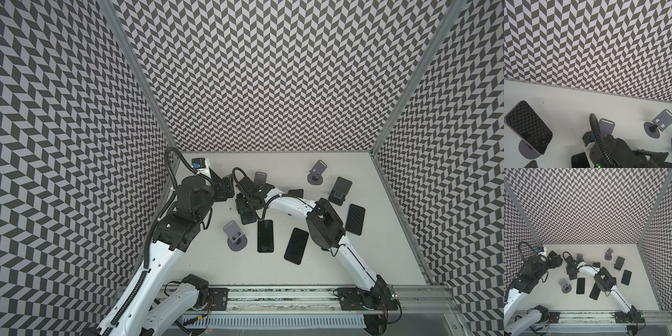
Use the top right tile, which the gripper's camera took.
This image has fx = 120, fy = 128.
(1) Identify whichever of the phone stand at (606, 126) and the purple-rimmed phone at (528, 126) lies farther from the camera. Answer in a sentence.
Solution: As for the phone stand at (606, 126) and the purple-rimmed phone at (528, 126), the farther away is the phone stand.
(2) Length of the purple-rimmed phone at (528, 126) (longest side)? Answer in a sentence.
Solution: The estimate for the length of the purple-rimmed phone at (528, 126) is 149 mm.
